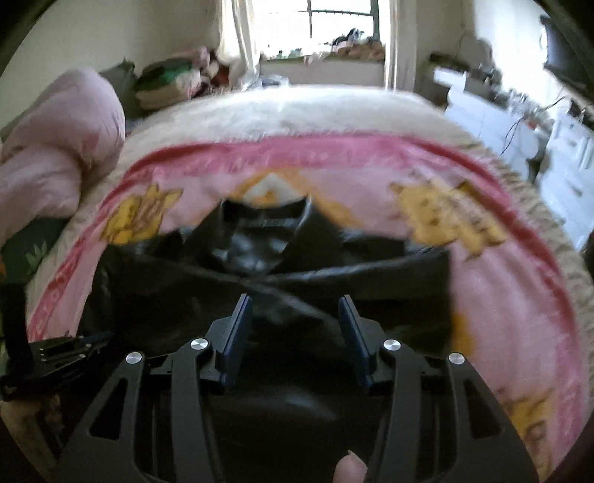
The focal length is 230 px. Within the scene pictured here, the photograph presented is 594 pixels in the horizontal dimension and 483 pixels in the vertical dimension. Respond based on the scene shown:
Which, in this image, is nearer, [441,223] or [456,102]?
[441,223]

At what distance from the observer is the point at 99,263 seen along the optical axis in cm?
23.6

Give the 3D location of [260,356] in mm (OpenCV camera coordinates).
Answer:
(-28, 90, 167)

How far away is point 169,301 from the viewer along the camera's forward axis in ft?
0.650

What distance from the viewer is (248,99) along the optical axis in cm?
105.1

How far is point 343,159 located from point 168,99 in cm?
173.2

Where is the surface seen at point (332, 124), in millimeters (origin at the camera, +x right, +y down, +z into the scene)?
(113, -362, 618)

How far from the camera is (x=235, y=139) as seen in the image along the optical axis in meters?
0.589

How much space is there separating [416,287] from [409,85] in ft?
8.686

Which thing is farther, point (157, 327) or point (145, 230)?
point (145, 230)

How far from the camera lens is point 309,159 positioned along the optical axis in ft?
1.441

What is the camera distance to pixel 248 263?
258 mm

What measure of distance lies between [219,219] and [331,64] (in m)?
2.542

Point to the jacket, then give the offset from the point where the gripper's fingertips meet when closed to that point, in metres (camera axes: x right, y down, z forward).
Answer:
(260, 268), offset (-0.040, -0.010, 0.120)

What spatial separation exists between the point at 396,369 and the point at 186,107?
1692 mm

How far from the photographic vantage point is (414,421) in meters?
0.040

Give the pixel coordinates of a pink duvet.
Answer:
(56,156)

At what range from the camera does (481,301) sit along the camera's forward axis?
19.5 centimetres
